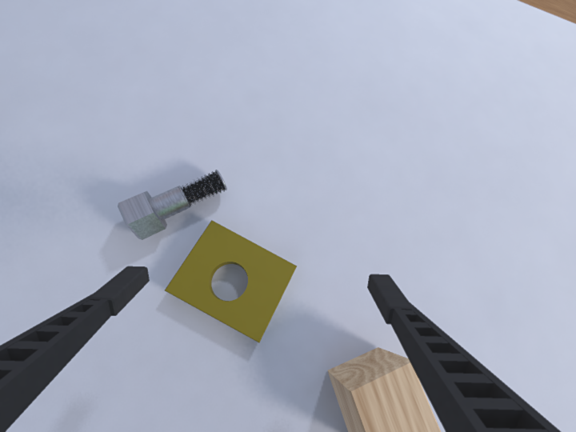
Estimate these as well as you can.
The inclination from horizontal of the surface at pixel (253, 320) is 0 deg.
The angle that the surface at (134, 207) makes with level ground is 0 deg.
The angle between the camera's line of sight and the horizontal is 70 deg.
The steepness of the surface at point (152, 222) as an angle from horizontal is 60 deg.
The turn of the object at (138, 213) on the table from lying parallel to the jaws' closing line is 33 deg.
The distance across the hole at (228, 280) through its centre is 23 millimetres.
